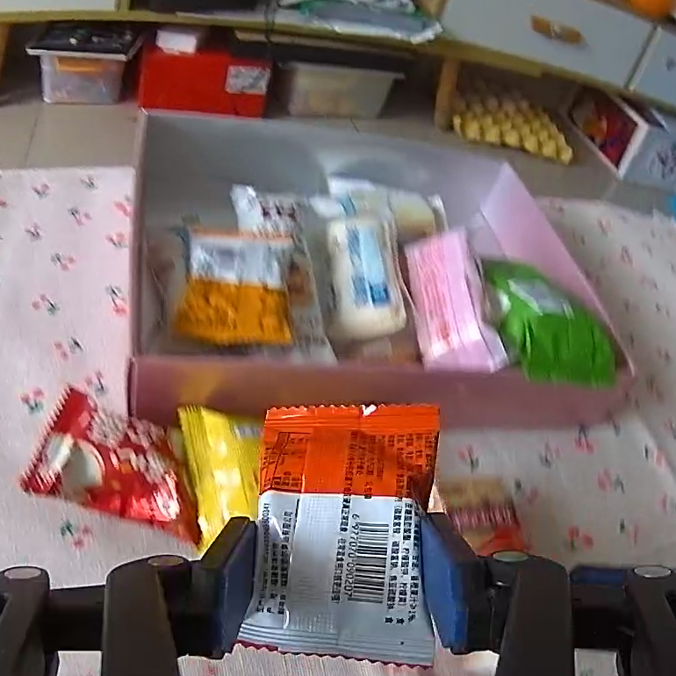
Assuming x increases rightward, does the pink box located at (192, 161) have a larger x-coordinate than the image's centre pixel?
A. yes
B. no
B
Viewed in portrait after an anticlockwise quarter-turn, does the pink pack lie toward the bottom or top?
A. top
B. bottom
A
